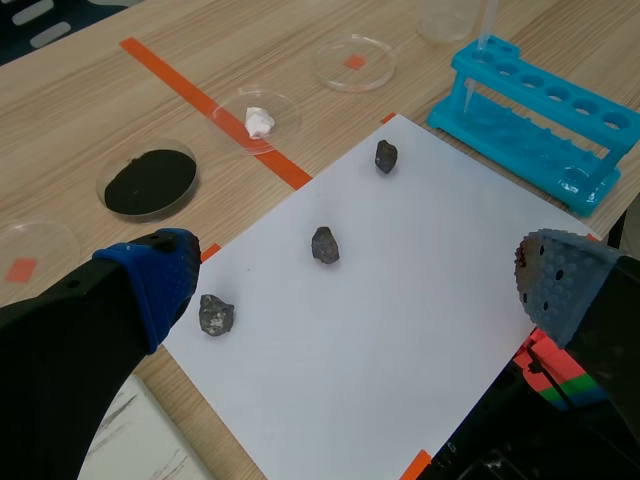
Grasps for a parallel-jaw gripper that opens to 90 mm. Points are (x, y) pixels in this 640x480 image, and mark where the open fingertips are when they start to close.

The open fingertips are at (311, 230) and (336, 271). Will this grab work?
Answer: Yes

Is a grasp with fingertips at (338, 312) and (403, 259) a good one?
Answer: No

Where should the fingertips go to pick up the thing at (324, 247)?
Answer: [[299, 258], [347, 241]]

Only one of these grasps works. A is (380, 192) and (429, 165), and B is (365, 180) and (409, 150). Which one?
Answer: B

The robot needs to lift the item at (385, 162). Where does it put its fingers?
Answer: [[363, 159], [407, 165]]

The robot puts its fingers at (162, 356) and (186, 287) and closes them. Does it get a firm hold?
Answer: No

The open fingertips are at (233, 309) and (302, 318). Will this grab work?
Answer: No

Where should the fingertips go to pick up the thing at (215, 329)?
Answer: [[212, 282], [222, 356]]

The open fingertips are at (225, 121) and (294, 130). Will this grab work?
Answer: Yes

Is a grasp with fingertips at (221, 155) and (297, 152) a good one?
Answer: No

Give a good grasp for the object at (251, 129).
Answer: [[235, 130], [284, 121]]

